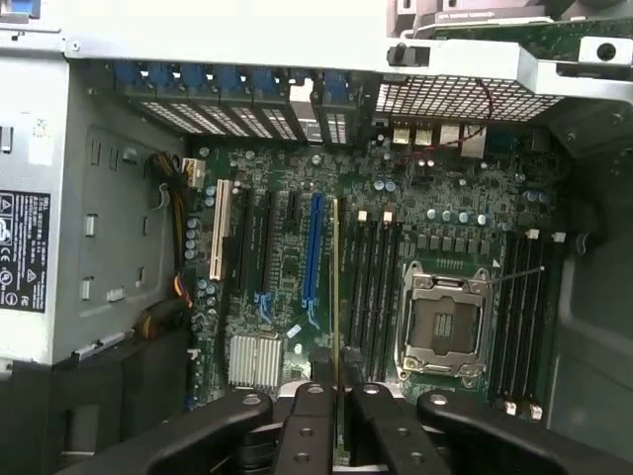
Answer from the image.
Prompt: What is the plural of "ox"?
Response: Oxen

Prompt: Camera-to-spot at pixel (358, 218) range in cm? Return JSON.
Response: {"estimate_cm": 31.8}

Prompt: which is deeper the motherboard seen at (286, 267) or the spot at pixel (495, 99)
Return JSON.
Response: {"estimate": "motherboard seen at (286, 267)"}

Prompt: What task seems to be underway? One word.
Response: Assembly

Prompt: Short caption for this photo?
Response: Robot gripper inside an open computer case

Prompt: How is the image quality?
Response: The image is a little soft, with a bright, washed-out patch along the top edge.

